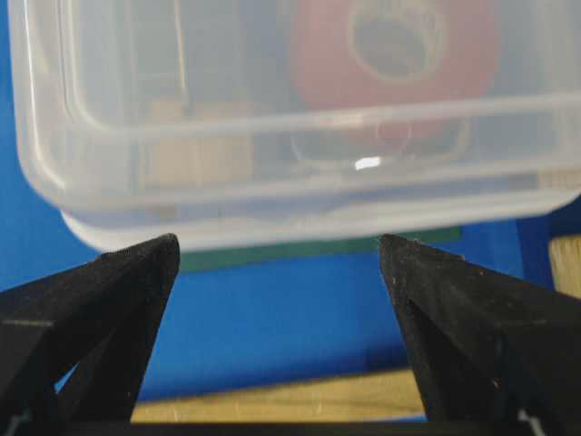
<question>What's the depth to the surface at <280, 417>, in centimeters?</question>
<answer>26 cm</answer>
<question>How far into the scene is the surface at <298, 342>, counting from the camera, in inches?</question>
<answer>11 in</answer>
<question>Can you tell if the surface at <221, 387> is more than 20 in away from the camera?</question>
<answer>No</answer>
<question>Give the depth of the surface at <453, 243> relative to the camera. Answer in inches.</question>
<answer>11 in</answer>
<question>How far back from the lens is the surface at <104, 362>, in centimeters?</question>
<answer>12 cm</answer>
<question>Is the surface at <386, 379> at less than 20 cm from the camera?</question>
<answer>No</answer>
